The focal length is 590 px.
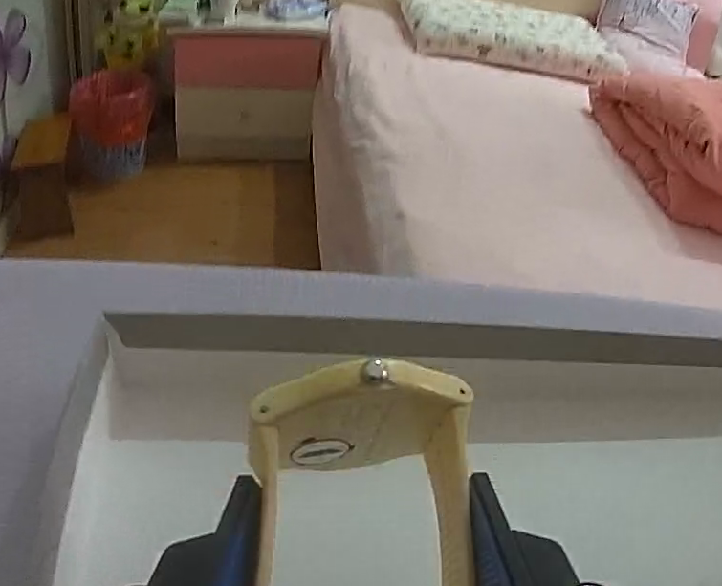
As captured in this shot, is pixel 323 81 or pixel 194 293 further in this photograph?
pixel 323 81

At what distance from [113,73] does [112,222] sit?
53.2 cm

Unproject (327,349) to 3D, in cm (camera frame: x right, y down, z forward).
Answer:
(-1.1, 1.8, 19.2)

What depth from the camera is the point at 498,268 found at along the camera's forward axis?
0.821 metres

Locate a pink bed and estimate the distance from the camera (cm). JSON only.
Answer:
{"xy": [509, 155], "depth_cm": 110.6}

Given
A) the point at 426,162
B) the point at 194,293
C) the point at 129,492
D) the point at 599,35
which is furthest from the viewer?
the point at 599,35

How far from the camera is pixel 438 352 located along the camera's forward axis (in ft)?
0.651

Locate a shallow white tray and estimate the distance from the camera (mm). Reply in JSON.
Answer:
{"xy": [367, 336], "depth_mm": 193}

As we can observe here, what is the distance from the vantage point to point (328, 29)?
159.0 centimetres

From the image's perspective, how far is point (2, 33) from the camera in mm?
1235

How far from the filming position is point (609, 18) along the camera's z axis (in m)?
1.766

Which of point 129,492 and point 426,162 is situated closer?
point 129,492

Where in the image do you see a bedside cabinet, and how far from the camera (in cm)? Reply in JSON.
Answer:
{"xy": [241, 78], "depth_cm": 163.9}

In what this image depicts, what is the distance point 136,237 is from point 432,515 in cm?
144.6

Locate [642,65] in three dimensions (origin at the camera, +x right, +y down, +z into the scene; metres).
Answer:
(0.879, -0.739, 1.613)

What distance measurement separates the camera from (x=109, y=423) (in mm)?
173

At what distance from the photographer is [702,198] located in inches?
39.07

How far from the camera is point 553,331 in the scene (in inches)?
7.93

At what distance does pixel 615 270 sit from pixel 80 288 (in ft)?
2.685

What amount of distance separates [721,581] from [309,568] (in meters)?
0.145

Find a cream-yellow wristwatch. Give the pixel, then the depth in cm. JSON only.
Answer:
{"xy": [357, 432], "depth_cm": 11.6}
